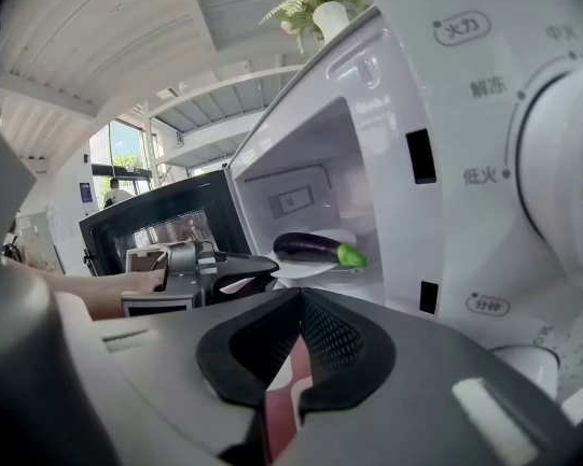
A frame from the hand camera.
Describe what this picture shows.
A wide-angle view from a gripper shows an open white microwave with a purple eggplant on a white plate inside, and another gripper device by an arm on the left.
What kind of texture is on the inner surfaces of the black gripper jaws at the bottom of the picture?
They have a fine, bumpy, grid-like texture.
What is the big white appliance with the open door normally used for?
It is a microwave, normally used for heating, cooking or defrosting food.
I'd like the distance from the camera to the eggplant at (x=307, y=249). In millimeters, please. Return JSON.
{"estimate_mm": 217}
